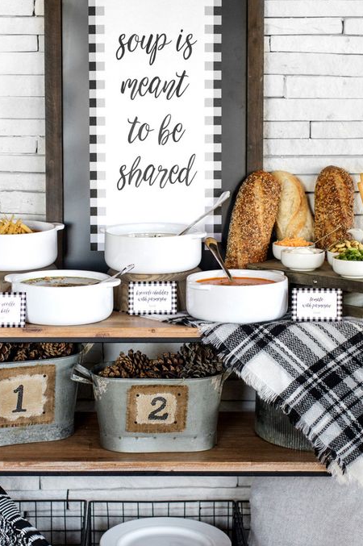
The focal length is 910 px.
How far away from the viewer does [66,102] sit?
7.93 feet

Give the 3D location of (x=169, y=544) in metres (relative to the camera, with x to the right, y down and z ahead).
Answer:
(-0.03, 0.76, 2.52)

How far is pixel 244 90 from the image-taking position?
244 centimetres

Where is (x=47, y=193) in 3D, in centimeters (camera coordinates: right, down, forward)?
(-36, -21, 245)

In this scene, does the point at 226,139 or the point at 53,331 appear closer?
the point at 53,331

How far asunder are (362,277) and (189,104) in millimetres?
672

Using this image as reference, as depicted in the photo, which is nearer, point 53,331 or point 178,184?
point 53,331

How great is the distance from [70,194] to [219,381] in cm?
65

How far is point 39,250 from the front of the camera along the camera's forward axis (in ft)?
7.48

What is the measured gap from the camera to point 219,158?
2.46 meters

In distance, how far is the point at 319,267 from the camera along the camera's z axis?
91.2 inches

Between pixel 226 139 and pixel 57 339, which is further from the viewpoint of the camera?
pixel 226 139

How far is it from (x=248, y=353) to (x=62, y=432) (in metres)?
0.56

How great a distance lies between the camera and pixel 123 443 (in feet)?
7.37

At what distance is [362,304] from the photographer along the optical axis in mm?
2188

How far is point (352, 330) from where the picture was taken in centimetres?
214

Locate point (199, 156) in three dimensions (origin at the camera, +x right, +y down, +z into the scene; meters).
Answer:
(0.05, -0.31, 2.46)

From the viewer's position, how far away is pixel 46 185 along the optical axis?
8.05 ft

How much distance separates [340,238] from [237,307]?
0.46 meters

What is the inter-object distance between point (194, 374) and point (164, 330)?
227 mm

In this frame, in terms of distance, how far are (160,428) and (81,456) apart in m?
0.21
